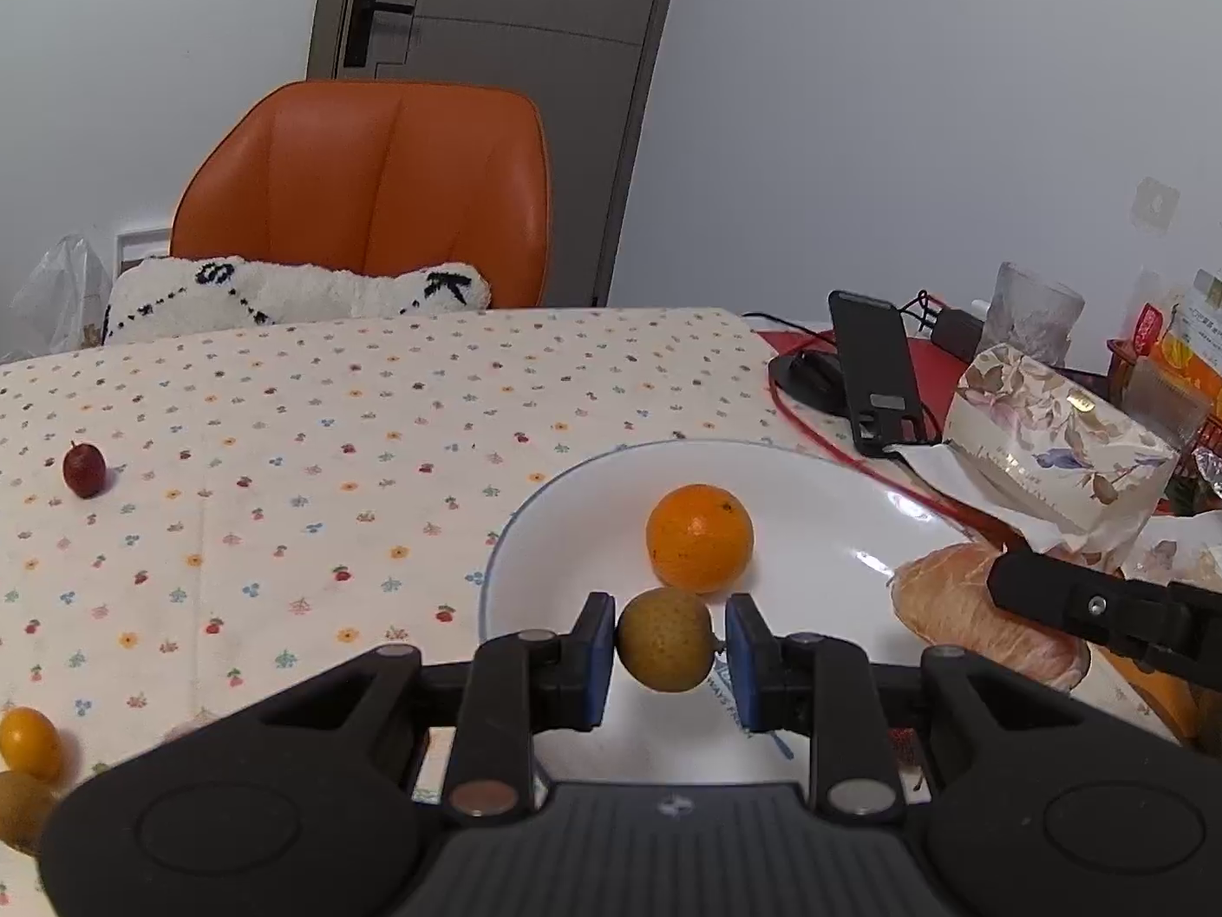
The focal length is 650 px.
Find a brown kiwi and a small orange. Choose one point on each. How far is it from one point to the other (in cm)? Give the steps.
Brown kiwi: at (668, 645), depth ≈ 14.0 cm
Small orange: at (696, 527), depth ≈ 23.1 cm
Difference in the image plane ≈ 1.9 cm
Depth difference = 23.1 - 14.0 = 9.1 cm
Straight-line distance = sqrt(difference in the image plane^2 + depth difference^2) = sqrt(1.9^2 + 9.1^2) = 9.3 cm
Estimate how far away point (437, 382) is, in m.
0.35
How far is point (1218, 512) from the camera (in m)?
0.37
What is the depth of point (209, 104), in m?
1.02
